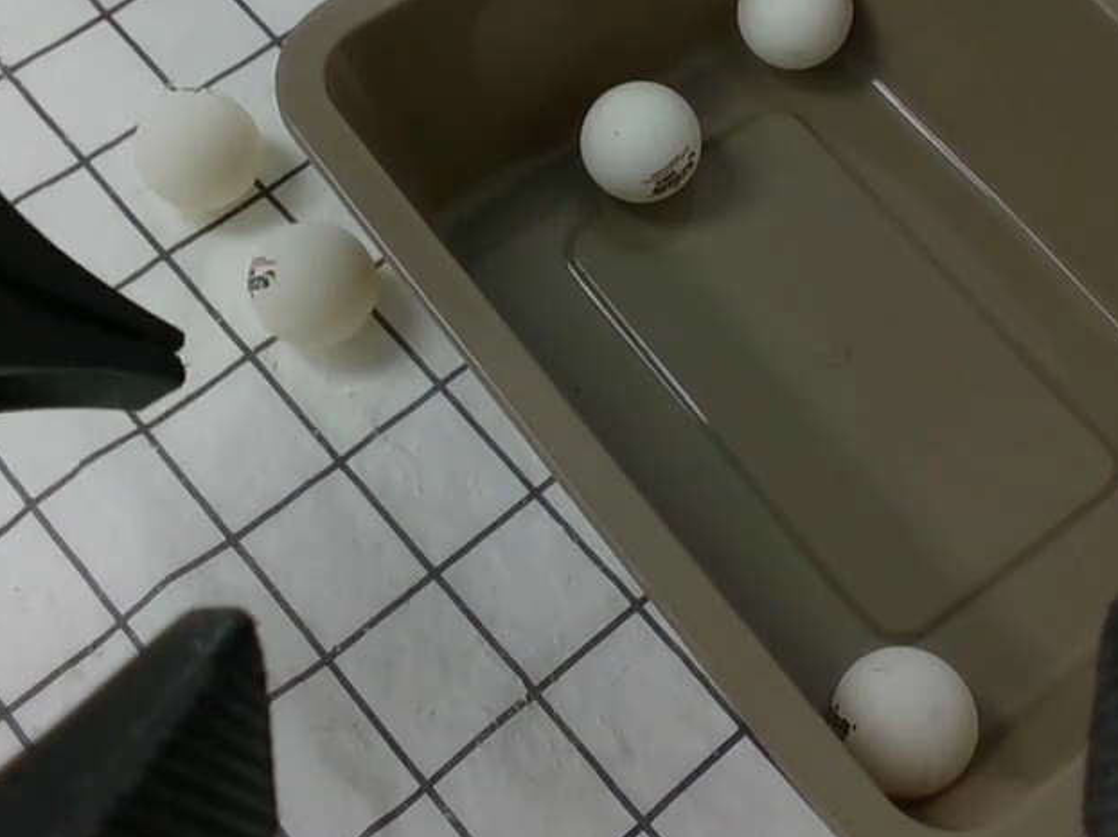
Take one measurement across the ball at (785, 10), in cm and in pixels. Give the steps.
Real size ≈ 4.0 cm
Endpoints: (737, 10), (852, 10)
Size in pixels = 852 - 737 = 115 px
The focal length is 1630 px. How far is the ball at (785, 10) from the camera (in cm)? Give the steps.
Distance = focal length × real size / size in pixels = 1630 × 4.0 / 115 = 56.7 cm
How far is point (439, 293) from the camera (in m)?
0.438
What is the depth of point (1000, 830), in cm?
37.4
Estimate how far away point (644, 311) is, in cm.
54.0
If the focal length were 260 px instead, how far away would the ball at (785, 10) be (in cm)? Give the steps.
Distance = focal length × real size / size in pixels = 260 × 4.0 / 115 = 9.0 cm
